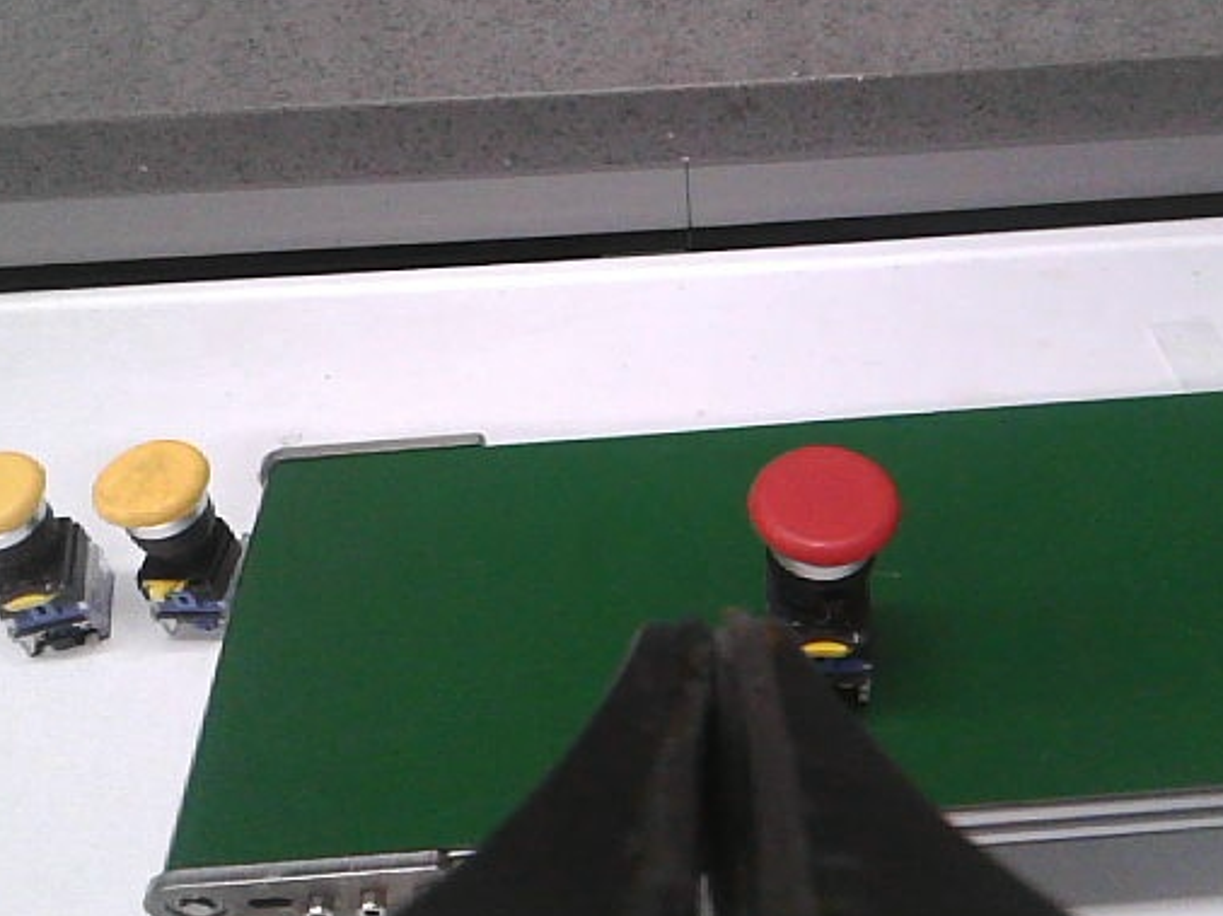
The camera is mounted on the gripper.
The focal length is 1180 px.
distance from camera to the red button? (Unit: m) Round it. 0.30 metres
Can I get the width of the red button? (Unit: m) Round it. 0.04 metres
